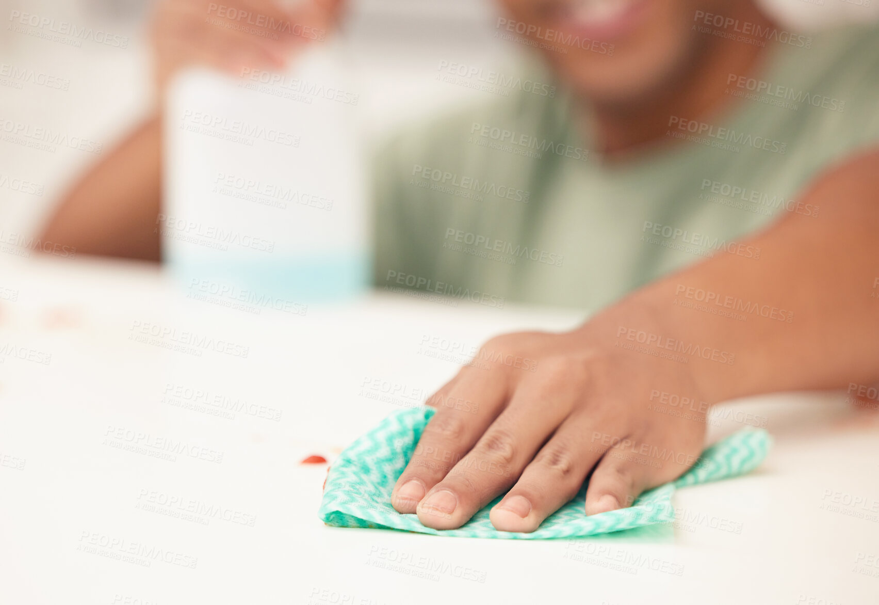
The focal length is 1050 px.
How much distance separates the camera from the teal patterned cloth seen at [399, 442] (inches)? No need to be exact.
The teal patterned cloth seen at [399, 442] sits 24 in from the camera.
